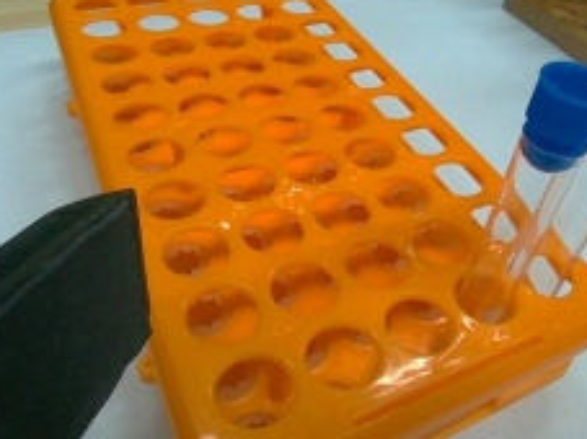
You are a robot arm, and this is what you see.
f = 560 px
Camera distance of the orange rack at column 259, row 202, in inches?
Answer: 6.9 inches
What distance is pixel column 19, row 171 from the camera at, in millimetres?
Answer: 252 millimetres
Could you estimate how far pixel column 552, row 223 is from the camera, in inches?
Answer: 5.2 inches
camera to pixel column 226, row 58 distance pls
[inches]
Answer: 9.2 inches
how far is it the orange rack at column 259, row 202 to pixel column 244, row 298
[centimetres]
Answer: 3.5 centimetres
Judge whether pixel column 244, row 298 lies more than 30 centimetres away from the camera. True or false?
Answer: false
